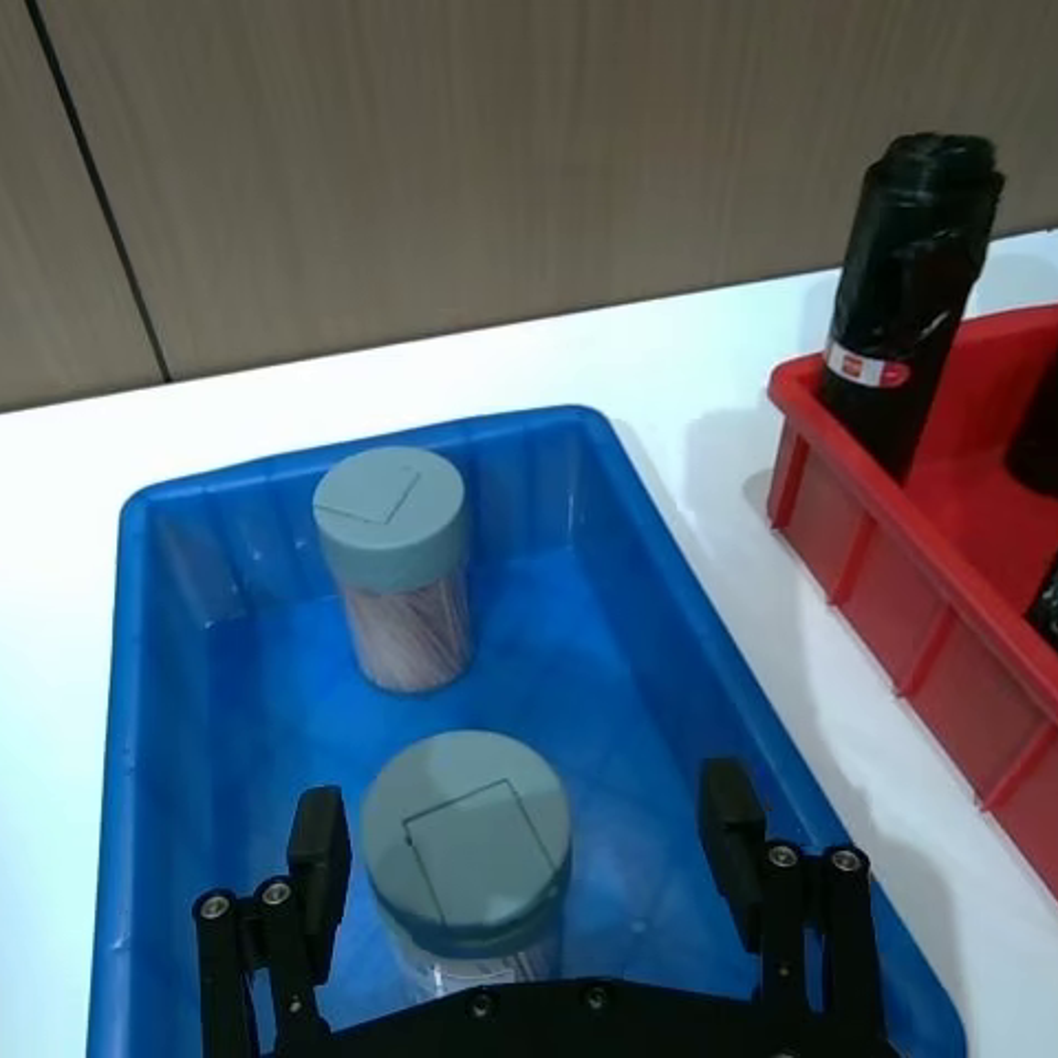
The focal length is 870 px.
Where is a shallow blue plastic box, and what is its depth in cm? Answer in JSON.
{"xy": [607, 666], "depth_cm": 32.0}
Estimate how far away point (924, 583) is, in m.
0.286
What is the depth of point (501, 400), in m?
0.456
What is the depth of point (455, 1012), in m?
0.130
